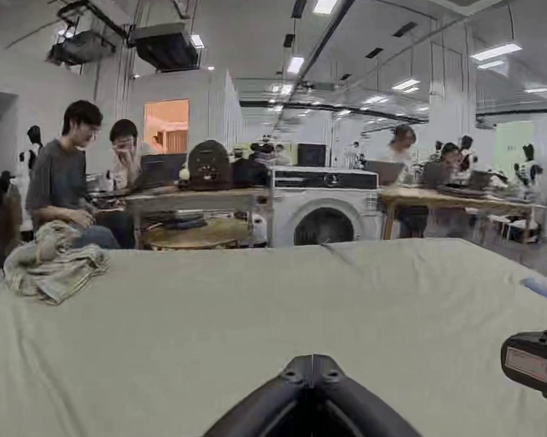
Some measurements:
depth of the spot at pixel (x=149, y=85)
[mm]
5350mm
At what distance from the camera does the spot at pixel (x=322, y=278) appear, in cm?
71cm
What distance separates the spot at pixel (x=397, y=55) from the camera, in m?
6.42m
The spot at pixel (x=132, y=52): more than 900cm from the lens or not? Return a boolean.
false
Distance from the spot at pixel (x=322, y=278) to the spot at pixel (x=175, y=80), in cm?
632cm
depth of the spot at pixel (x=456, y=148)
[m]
2.16m
